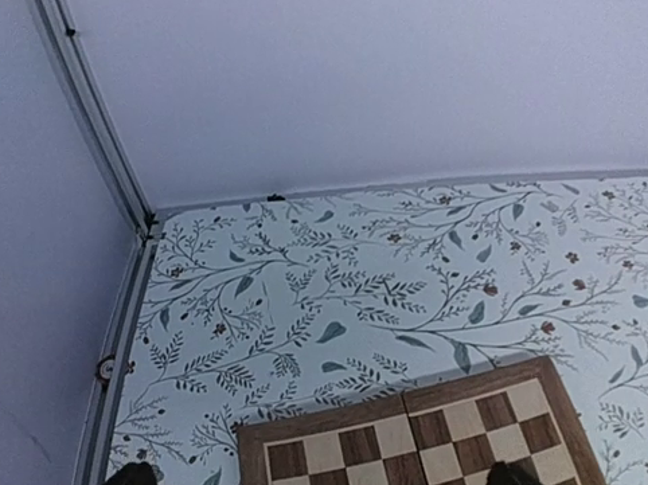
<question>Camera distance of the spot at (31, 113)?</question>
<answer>approx. 0.401 m</answer>
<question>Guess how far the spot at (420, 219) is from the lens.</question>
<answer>approx. 0.543 m</answer>
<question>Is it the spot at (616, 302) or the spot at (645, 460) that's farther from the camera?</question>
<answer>the spot at (616, 302)</answer>
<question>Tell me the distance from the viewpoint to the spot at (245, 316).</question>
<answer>approx. 0.473 m</answer>
